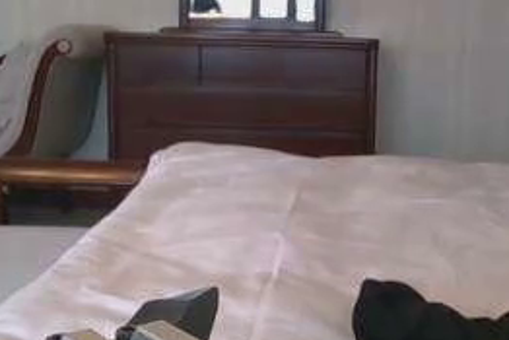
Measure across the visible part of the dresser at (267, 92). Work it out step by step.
Physical span ≈ 113.6 cm
Edge pixels: (110, 96), (376, 90)
Span in pixels = √((376 − 110)² + (96 − 90)²) = 266 px
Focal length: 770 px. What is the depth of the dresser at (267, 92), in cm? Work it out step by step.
Distance from the camera = focal length × physical span ÷ span in pixels = 770 × 113.6 ÷ 266 = 328.8 cm
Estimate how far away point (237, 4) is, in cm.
368.4
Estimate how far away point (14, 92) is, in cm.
312.4
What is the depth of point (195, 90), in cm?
326.9
